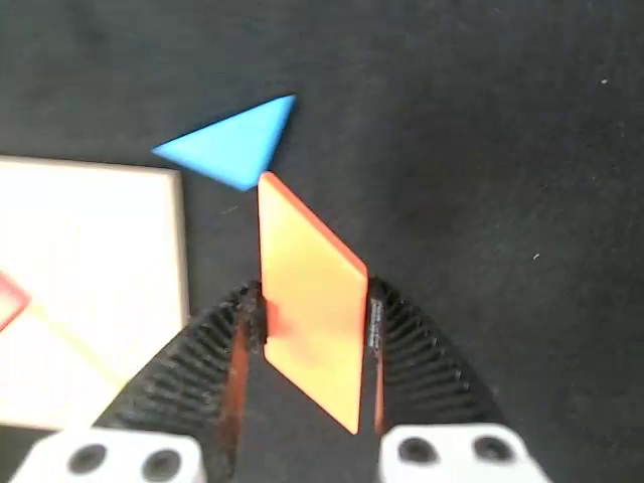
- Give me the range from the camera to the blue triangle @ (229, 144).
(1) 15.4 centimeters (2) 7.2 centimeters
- (1) 15.4 centimeters
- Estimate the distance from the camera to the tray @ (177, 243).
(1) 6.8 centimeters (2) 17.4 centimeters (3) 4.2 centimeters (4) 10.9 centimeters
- (2) 17.4 centimeters
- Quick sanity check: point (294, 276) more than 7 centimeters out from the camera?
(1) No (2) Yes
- (2) Yes
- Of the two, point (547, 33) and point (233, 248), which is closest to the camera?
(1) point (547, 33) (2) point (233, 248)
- (1) point (547, 33)
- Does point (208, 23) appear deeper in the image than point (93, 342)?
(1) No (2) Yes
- (1) No
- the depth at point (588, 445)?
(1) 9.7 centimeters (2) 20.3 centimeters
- (2) 20.3 centimeters
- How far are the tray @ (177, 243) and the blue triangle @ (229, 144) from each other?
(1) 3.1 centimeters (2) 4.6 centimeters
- (2) 4.6 centimeters
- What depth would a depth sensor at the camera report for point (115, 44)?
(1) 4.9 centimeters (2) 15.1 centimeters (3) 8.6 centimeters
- (2) 15.1 centimeters
